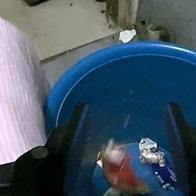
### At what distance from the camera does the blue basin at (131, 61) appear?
It's 12.6 inches away.

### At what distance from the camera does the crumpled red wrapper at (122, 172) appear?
It's 17.7 inches away.

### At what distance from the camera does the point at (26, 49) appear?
It's 9.3 inches away.

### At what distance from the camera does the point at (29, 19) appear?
It's 39.4 inches away.

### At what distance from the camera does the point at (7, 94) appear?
It's 6.6 inches away.

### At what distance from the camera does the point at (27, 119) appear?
It's 6.7 inches away.

